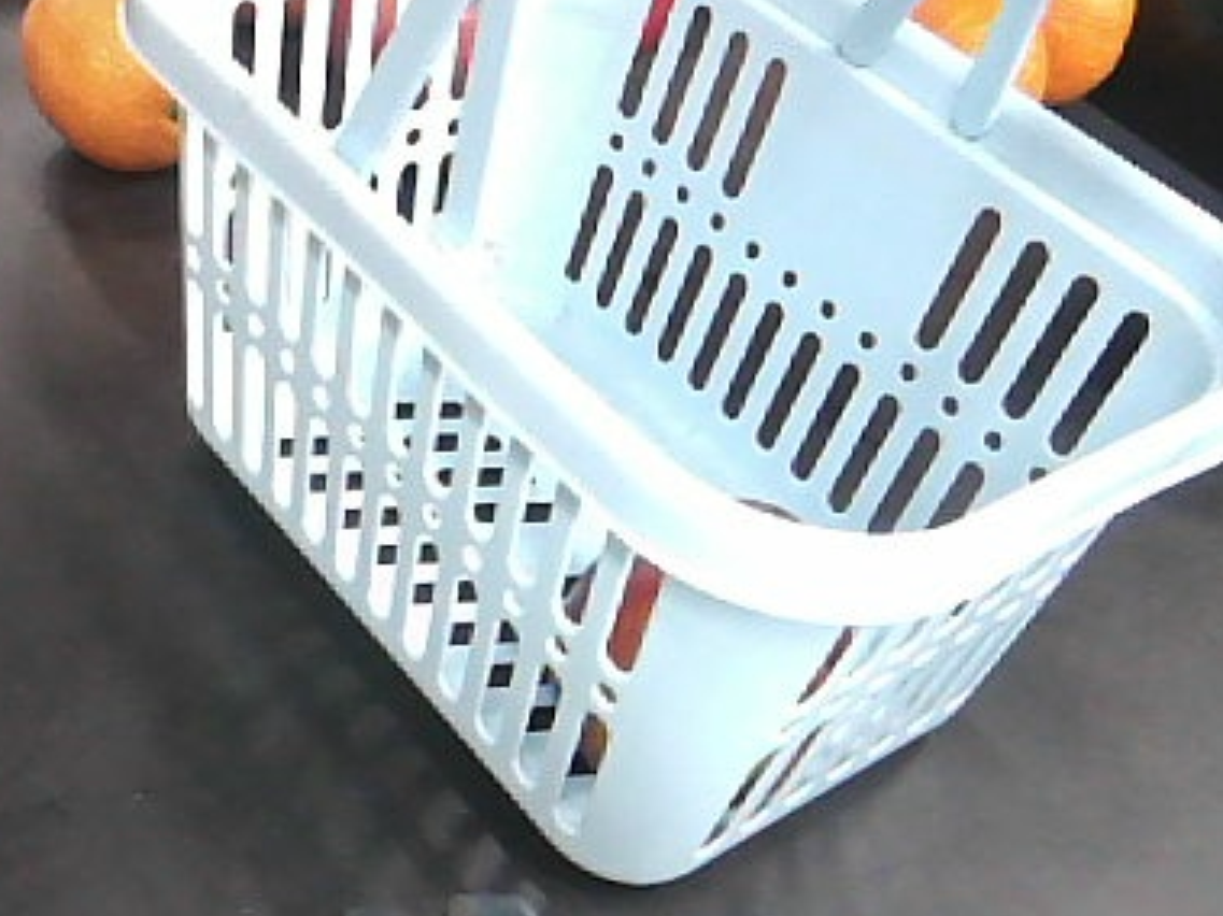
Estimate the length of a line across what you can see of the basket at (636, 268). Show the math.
True size ~ 24.8 cm
Edges: (252, 495), (1025, 40)
Size in the image = sqrt((1025 - 252)**2 + (495 - 40)**2) = 897 px
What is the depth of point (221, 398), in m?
0.488
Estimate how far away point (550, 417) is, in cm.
33.2
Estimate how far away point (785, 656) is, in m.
0.349
